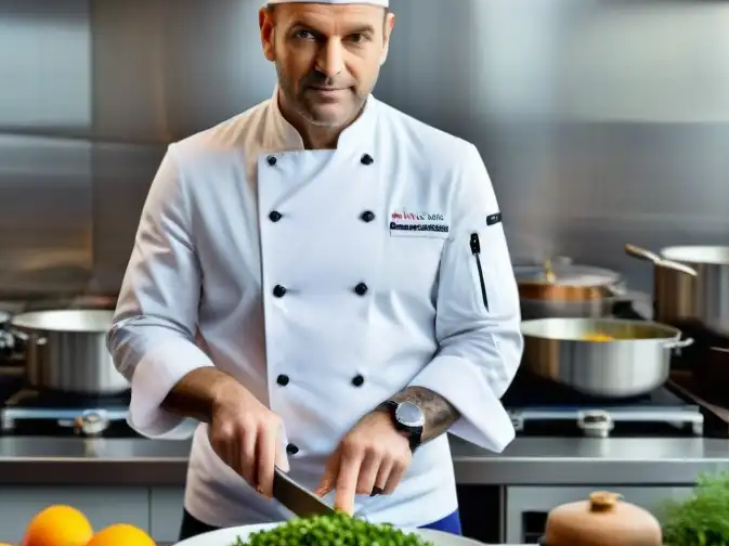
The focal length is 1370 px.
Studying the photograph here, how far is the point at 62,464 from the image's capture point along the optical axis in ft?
8.52

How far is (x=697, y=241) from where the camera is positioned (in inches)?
139

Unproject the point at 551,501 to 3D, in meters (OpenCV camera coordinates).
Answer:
(0.36, 0.44, 2.66)

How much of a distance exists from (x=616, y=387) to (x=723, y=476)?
113 cm

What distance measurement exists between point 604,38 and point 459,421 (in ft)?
5.77

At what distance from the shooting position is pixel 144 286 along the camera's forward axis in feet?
6.92

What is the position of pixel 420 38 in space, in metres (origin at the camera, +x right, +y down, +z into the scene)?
(0.14, -0.59, 3.46)

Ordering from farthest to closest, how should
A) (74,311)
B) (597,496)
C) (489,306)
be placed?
1. (74,311)
2. (489,306)
3. (597,496)

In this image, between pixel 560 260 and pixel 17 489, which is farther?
pixel 560 260

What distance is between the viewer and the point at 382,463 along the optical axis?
176 cm

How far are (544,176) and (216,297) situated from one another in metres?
1.53

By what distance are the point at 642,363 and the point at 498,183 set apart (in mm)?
839

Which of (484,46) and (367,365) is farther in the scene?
(484,46)

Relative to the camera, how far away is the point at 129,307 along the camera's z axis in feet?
6.90

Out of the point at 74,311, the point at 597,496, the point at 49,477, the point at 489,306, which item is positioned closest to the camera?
the point at 597,496

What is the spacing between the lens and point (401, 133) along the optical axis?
7.37 feet

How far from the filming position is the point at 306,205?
217 cm

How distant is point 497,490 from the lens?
2675 millimetres

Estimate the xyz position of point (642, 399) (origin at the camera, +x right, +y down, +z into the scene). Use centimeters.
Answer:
(58, 26, 289)

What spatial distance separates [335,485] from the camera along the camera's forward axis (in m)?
1.76

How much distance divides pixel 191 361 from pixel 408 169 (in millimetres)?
509

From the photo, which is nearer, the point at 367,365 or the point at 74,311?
the point at 367,365

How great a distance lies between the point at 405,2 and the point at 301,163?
1372mm
